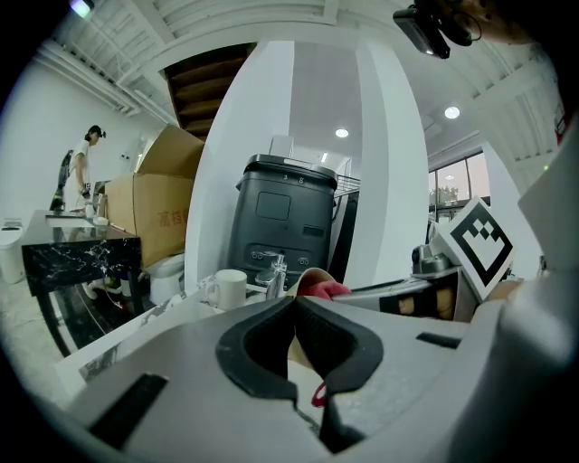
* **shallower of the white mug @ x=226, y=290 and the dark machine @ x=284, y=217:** the white mug
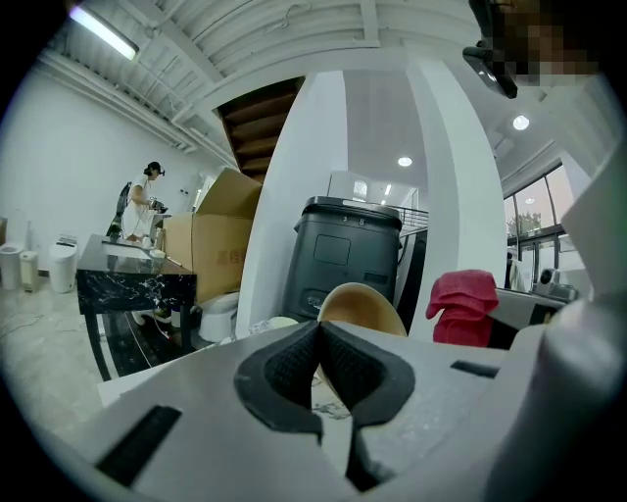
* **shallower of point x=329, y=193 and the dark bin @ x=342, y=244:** the dark bin @ x=342, y=244
